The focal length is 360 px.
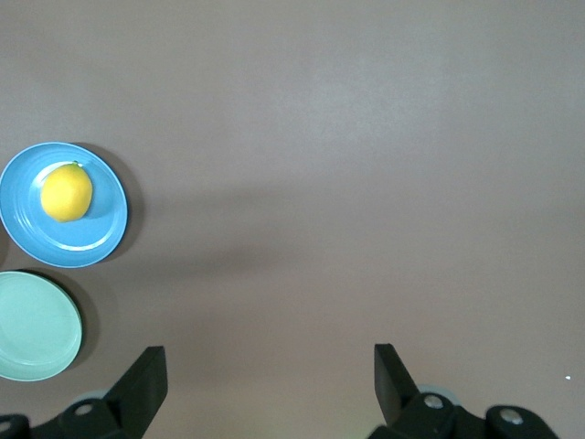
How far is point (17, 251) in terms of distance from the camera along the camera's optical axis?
583 mm

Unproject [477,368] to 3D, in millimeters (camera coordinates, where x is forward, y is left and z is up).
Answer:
(630, -329, -264)

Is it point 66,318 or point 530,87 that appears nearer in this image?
point 530,87

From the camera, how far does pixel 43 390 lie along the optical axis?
635 millimetres

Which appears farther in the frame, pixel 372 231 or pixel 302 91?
pixel 372 231

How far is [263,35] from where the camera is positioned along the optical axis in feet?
1.71

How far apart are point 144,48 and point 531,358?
2.713ft

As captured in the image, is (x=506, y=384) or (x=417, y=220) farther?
(x=506, y=384)

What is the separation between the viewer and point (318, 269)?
593mm

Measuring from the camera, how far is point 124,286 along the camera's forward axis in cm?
59.9

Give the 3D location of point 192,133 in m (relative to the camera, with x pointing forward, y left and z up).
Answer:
(0.549, 0.159, 0.135)

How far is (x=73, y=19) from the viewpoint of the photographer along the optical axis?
516 millimetres

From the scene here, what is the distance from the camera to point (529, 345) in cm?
62.2

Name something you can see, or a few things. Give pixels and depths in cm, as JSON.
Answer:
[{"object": "lemon", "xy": [67, 192], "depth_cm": 50.4}, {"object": "blue plate", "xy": [96, 239], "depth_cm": 57.2}]

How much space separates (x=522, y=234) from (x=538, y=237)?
1.14 inches

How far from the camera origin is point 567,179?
564mm

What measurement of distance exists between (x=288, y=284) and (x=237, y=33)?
0.40 meters

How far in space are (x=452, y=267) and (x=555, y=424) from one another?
1.233ft
